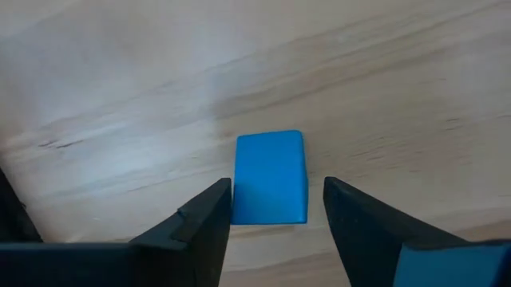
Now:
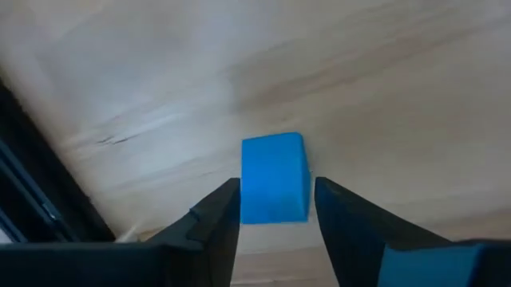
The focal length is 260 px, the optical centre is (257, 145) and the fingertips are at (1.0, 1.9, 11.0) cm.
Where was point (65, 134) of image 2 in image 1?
[4, 135]
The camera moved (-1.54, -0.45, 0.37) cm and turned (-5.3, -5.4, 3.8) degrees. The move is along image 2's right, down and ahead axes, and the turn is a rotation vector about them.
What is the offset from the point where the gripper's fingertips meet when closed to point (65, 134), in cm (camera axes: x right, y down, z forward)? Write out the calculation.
Same point in image 1: (4, 135)
Lens distortion: small
With the camera's turn undone = (4, 135) rotated by (5.3, 5.4, -3.8) degrees = (46, 127)
Disparity in x = 46 - 65 = -19 px
Pixels from centre = 46 - 257 = -211 px
Depth = (focal length * move right - pixels from centre * move ahead) / disparity = (260 * (-1.54) - (-211) * 0.37) / (-19) = (-400.4 - (-78.07)) / (-19) = -322.33 / (-19) = 17.0 cm
Right of the camera ~ -12.8 cm
Down from the camera ~ -0.8 cm
From the fingertips = (right, down, depth) - fingertips = (-12.8, -0.8, 17.0) - (1.0, 1.9, 11.0) = (-13.8, -2.7, 6.0) cm
If I closed now, would that point be between the fingertips? no
